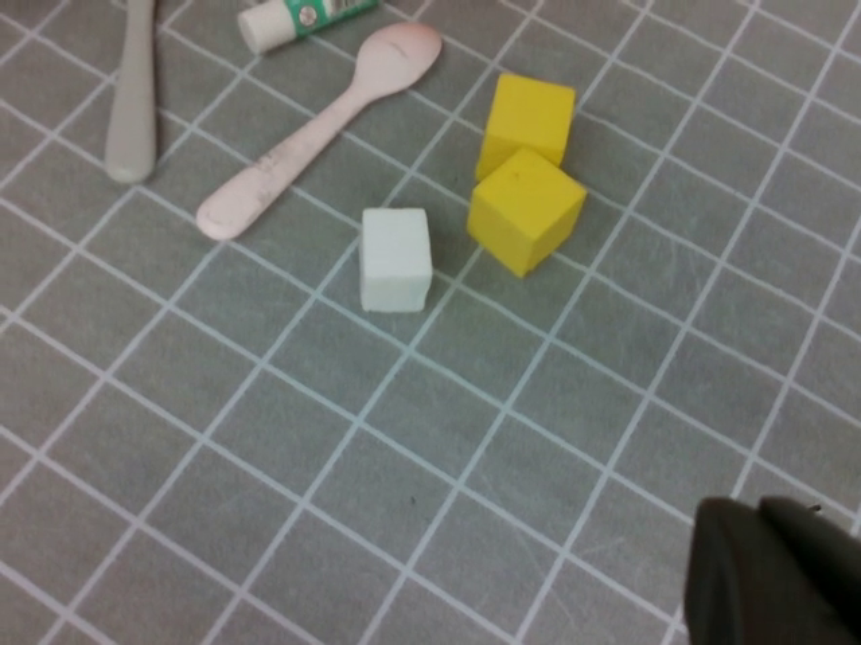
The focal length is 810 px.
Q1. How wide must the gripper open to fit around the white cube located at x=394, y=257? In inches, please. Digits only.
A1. 1.1

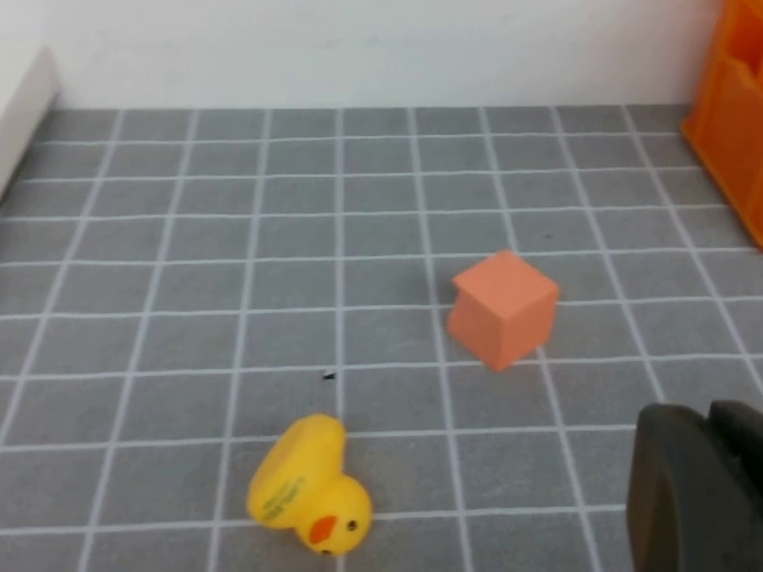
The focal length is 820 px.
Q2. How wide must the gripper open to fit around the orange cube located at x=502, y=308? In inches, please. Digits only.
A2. 2.2

